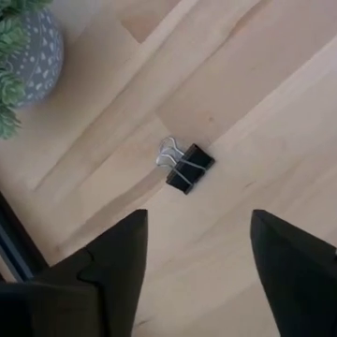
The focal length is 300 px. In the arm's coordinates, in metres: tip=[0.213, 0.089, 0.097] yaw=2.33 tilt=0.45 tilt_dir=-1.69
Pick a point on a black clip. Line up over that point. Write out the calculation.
Black clip: at (183, 168)
Where the gripper would land: (224, 197)
Error right in the picture ≈ -0.027 m
Error up in the picture ≈ 0.021 m
Picture right, in the arm's axes = (cos(yaw), sin(yaw)) = (cos(2.33), sin(2.33)) = (-0.688, 0.725)
Picture up, in the arm's axes = (-sin(yaw), cos(yaw)) = (-0.725, -0.688)
Move = error right · picture right + error up · picture up = -0.027 · (-0.688, 0.725) + 0.021 · (-0.725, -0.688) = (0.003, -0.034) m
New position = tip + move = (0.213, 0.089) + (0.003, -0.034) = (0.216, 0.055) m
Distance to move = √(0.003² + (-0.034)²) = 0.034 m
Lined up before moving (within 0.02 m)? 0.034 ≥ 0.02, so no
